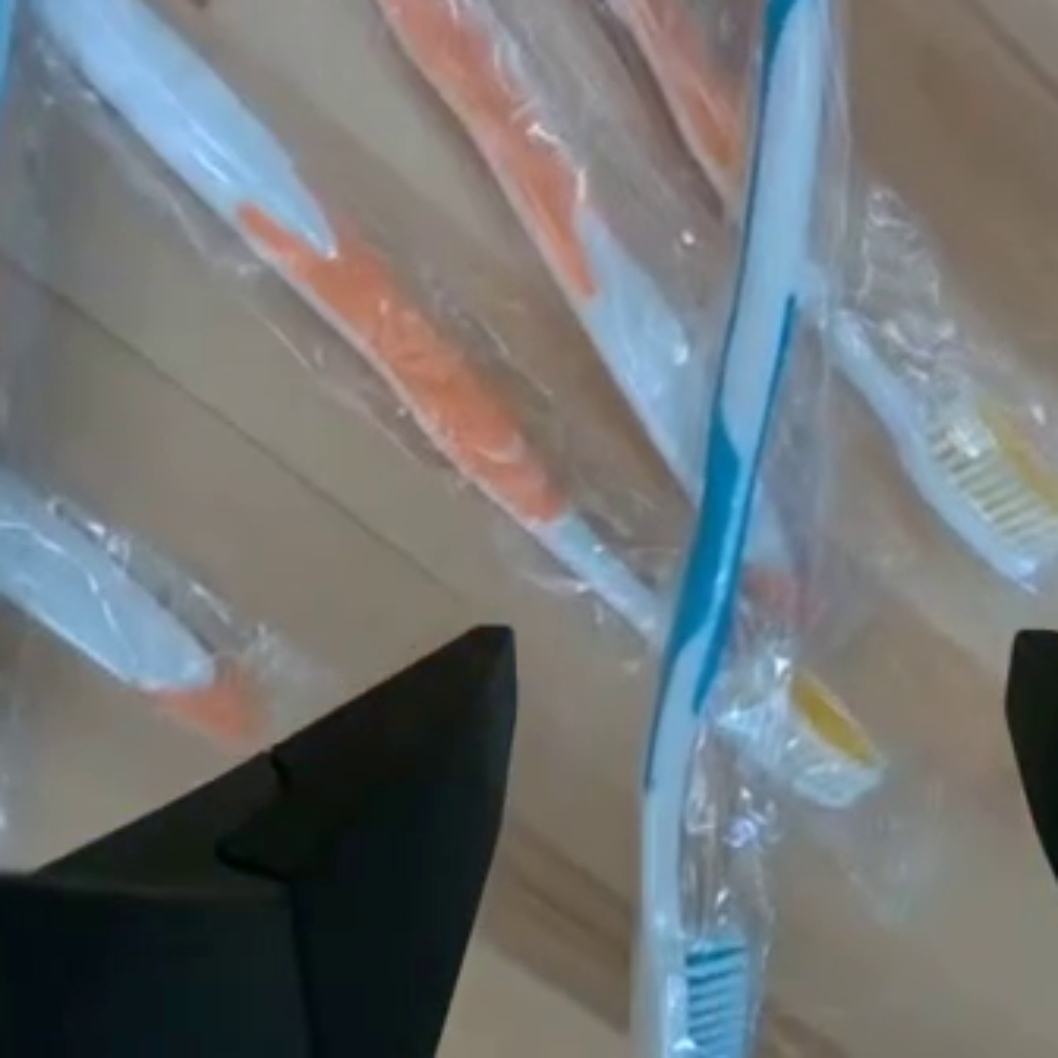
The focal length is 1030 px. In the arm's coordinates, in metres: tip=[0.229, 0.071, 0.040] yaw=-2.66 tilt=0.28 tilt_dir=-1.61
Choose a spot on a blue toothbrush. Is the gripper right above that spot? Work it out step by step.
Blue toothbrush: pixel (728, 492)
Where the gripper would land: (710, 600)
Error right in the picture: about 0.003 m
Error up in the picture: about 0.016 m
Picture right, in the arm's axes = (cos(yaw), sin(yaw)) = (cos(-2.66), sin(-2.66)) = (-0.886, -0.463)
Picture up, in the arm's axes = (-sin(yaw), cos(yaw)) = (0.463, -0.886)
Move = error right * picture right + error up * picture up = 0.003 * (-0.886, -0.463) + 0.016 * (0.463, -0.886) = (0.005, -0.016) m
Target = tip + move = (0.229, 0.071) + (0.005, -0.016) = (0.234, 0.055) m
Distance to move = sqrt(0.005^2 + (-0.016)^2) = 0.017 m
Lined up (within 0.02 m)? 0.017 < 0.02, so yes
